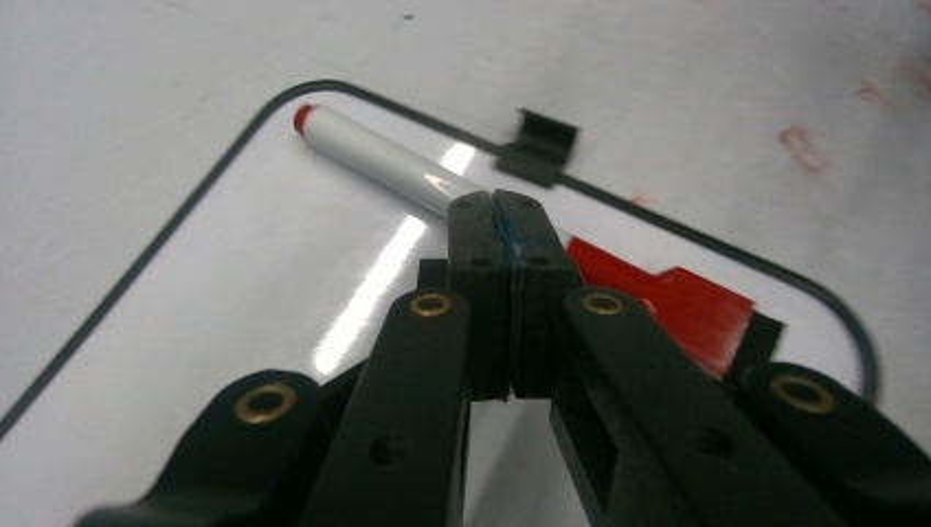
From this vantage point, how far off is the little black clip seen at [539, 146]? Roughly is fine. 12 cm
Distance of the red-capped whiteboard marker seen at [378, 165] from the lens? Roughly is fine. 12 cm
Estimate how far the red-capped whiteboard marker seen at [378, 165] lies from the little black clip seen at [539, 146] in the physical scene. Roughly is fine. 4 cm
